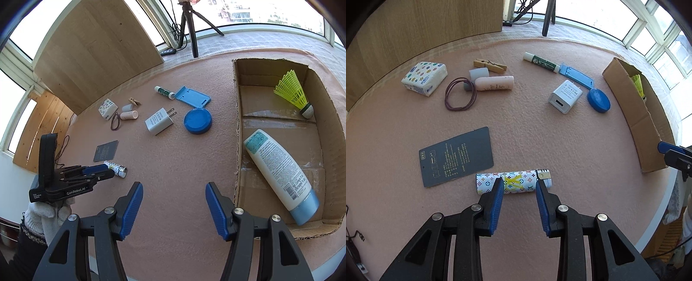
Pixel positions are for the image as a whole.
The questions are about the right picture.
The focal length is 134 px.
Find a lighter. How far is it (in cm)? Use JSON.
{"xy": [513, 183], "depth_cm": 14.0}
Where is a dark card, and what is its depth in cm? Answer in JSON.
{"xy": [456, 157], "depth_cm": 15.0}
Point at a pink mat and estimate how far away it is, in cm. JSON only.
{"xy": [540, 141], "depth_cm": 17.3}
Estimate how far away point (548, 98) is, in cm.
19.8
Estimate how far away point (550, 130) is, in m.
0.180
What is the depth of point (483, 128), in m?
0.166
